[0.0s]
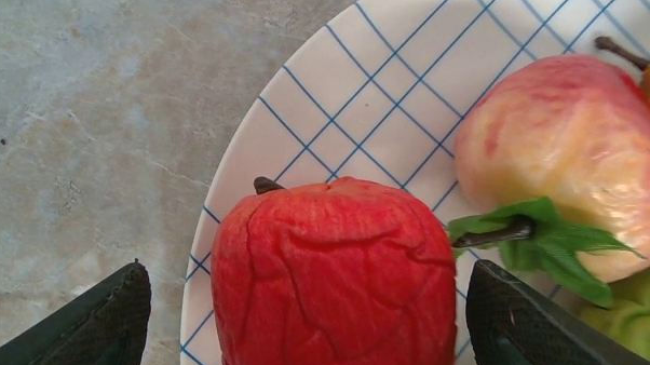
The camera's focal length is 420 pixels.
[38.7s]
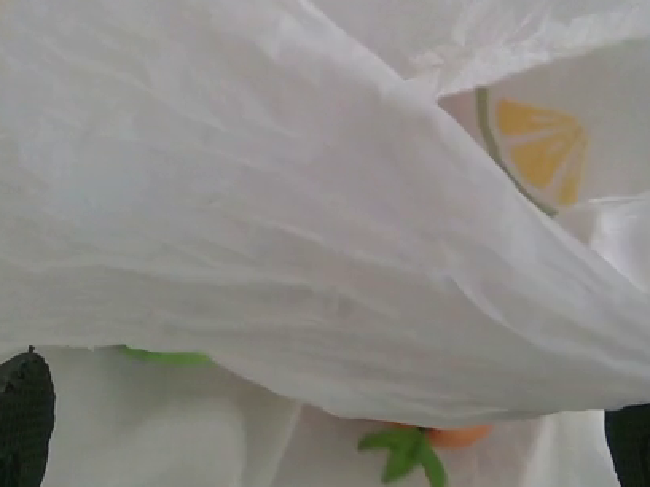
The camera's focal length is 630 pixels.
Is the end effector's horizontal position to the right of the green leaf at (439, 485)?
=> no
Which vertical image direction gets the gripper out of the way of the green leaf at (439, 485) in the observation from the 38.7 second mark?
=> up
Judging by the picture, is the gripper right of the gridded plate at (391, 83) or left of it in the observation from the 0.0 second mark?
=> left
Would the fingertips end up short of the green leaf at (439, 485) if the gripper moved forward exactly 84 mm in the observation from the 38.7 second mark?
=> yes
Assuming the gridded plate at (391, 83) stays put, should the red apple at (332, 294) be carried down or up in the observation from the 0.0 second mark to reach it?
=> up
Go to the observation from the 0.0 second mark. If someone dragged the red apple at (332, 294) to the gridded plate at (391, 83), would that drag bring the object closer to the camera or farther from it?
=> farther
